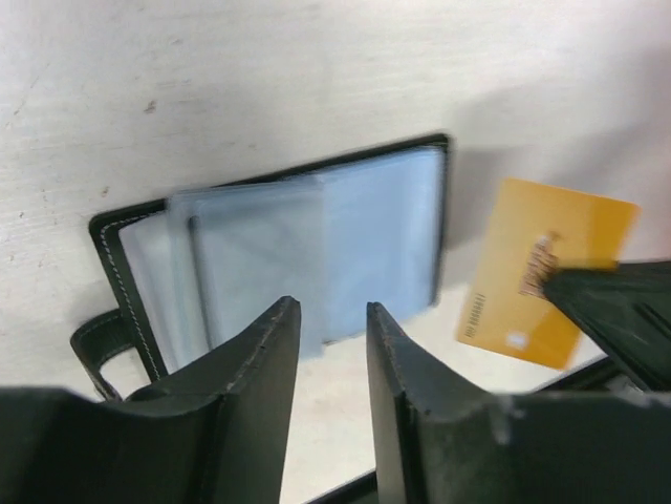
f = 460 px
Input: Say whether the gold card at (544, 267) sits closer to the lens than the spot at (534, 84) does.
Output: Yes.
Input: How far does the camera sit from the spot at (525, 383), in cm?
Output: 39.6
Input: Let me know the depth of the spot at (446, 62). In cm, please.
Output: 19.5
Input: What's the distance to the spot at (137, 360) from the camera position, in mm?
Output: 200
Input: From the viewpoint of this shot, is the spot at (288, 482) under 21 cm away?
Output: No.
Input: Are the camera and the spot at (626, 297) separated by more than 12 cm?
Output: Yes.
